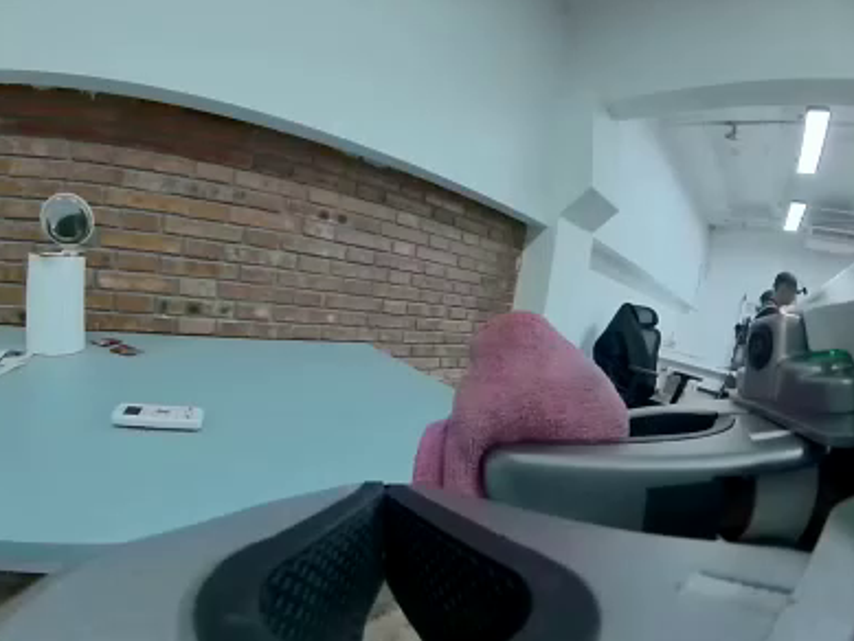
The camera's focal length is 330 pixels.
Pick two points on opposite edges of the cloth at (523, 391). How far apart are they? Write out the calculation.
Real size: about 7.7 cm
Edges: (423, 433), (594, 362)
Size in pixels = sqrt((594 - 423)^2 + (433 - 362)^2) = 185 px
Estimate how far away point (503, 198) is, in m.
1.35
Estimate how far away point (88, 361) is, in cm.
57.1
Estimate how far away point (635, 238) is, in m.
2.14
